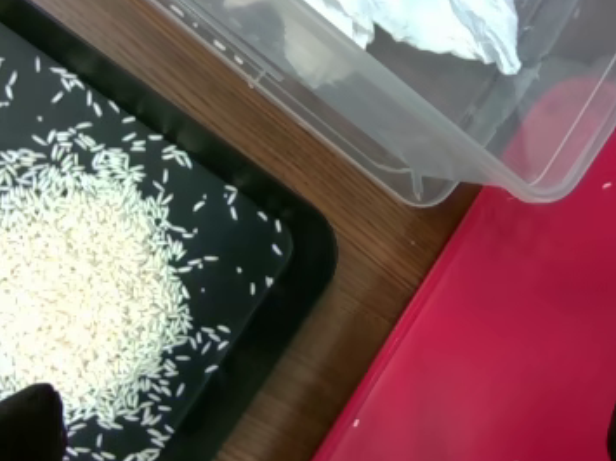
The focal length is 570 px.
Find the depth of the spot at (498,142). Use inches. Roughly 11.8 inches
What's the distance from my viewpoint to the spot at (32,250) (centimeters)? Roughly 25.6 centimeters
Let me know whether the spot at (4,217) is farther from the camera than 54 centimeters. No
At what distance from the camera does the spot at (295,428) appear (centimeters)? Roughly 29.9 centimeters
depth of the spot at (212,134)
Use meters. Roughly 0.269 meters
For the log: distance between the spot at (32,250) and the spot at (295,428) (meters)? Roughly 0.156 meters
